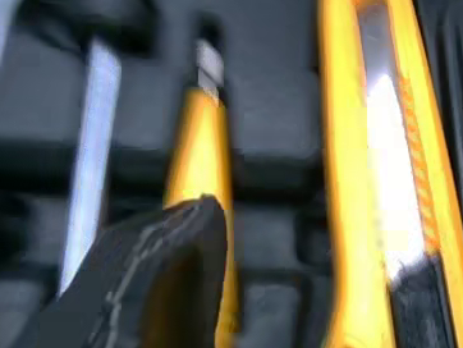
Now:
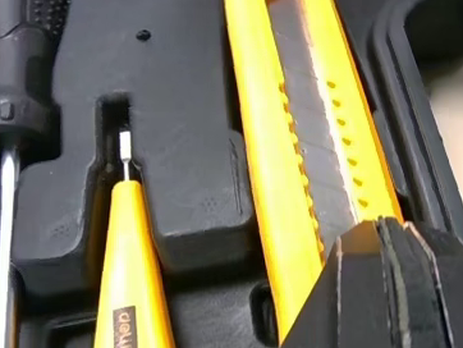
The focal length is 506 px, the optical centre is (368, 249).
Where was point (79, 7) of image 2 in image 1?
out of view
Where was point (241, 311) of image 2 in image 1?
[288, 232]
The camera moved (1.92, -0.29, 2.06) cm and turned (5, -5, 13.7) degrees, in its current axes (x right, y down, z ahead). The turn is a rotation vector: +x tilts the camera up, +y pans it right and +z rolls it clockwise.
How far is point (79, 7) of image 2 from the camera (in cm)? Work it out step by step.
In image 1: out of view, so can't triangulate
Depth: about 13.9 cm
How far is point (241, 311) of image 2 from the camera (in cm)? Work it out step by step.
In image 1: (288, 232)
Lens distortion: small
Without the rotation = (288, 232) rotated by (-5, 5, -13.7) degrees = (336, 290)
Parallax in x = 336 - 241 = 95 px
Pixels from centre = 336 - 368 = -32 px
Depth = (focal length * move right - pixels from centre * move ahead) / parallax = (506 * 1.92 - (-32) * 2.06) / 95 = (971.52 - (-65.92)) / 95 = 1037.44 / 95 = 10.9 cm
